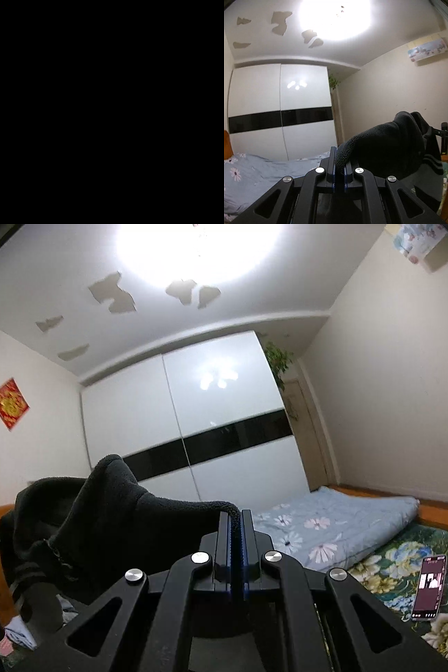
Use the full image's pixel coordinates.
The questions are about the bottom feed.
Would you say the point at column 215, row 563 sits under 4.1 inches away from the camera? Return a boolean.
true
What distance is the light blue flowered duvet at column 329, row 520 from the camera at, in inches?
About 38.0 inches from the camera.
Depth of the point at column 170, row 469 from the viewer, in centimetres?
195.5 centimetres.
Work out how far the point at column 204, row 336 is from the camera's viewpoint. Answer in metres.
The point at column 204, row 336 sits about 2.111 metres away.
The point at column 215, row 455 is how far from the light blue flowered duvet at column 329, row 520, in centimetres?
Roughly 122.2 centimetres in a straight line.
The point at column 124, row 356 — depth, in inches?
79.3 inches from the camera.
